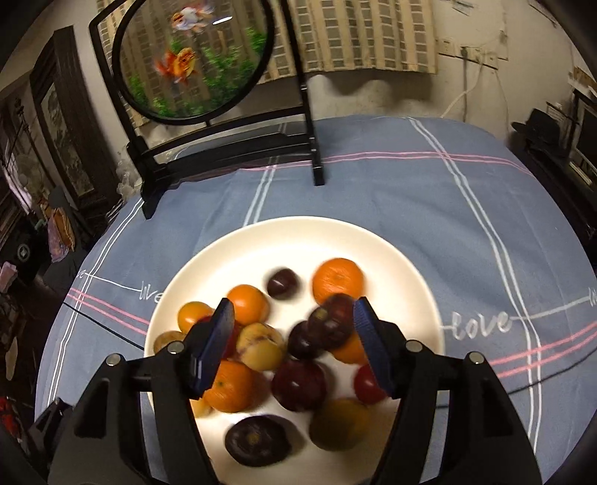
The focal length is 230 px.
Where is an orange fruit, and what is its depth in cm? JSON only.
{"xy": [338, 275], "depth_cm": 17.3}
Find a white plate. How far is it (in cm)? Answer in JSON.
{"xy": [297, 243], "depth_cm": 23.7}
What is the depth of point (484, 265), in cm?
17.9
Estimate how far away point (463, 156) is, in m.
0.294
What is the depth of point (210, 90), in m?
0.291
